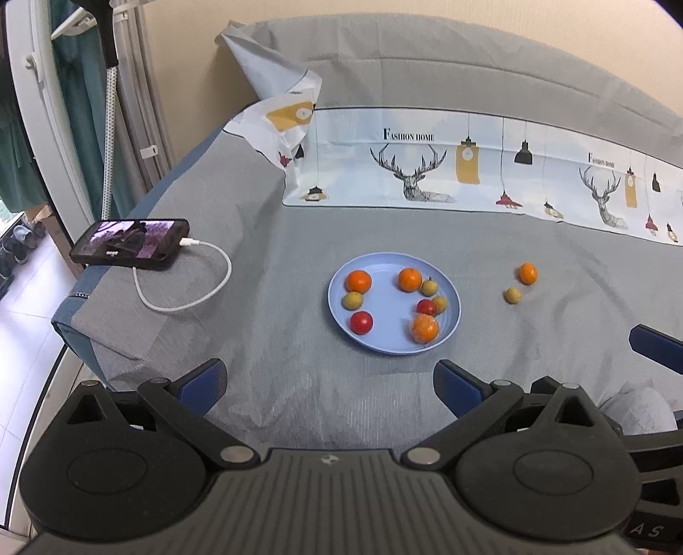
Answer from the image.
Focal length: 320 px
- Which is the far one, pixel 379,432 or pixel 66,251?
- Pixel 66,251
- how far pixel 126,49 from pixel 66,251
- 0.688 meters
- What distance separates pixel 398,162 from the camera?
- 0.741 meters
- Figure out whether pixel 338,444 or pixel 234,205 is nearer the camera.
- Pixel 338,444
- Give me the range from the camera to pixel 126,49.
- 0.480 meters
